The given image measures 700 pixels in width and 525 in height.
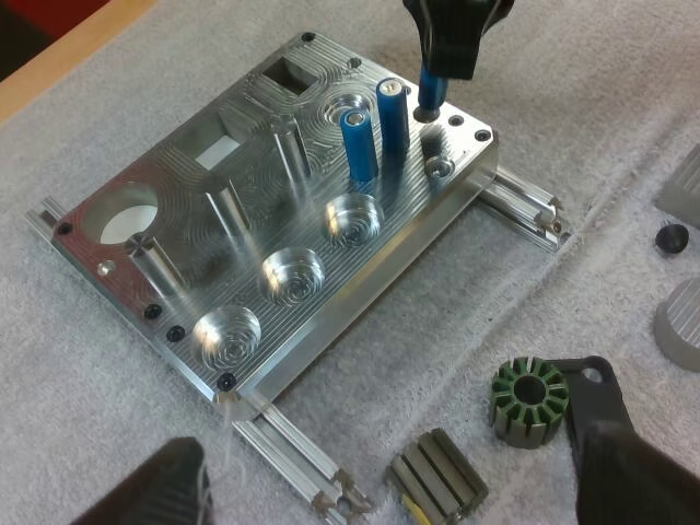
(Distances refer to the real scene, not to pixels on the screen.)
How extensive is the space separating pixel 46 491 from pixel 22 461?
27 mm

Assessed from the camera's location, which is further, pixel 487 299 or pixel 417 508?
pixel 487 299

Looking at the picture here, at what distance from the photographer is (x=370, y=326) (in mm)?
415

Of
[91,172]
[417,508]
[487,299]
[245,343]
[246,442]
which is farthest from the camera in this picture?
[91,172]

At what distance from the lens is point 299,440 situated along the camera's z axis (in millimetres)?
362

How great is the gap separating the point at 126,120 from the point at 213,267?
21.7cm

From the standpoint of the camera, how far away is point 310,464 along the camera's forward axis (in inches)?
14.03

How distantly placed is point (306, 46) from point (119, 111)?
17.4 centimetres

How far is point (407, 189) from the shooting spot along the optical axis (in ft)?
1.311

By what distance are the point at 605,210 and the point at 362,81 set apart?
18.2cm

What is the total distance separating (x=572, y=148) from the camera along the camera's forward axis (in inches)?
18.49

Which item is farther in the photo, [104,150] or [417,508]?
[104,150]

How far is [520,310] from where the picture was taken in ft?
1.343

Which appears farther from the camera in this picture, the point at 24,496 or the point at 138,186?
the point at 138,186

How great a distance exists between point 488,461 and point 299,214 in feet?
0.583

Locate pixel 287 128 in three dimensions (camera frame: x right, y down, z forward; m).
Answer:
(-0.044, -0.084, 0.383)

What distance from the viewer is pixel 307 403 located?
0.394 meters

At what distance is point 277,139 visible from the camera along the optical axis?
0.385m

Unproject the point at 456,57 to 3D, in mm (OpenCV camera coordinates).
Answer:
(41, -96, 296)

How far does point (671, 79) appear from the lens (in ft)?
1.615

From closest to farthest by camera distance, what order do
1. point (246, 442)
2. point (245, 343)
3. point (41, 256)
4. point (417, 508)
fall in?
point (417, 508) → point (245, 343) → point (246, 442) → point (41, 256)

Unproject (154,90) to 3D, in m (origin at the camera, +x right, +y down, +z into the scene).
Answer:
(-0.172, -0.152, 0.552)

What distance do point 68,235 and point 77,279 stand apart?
58 mm
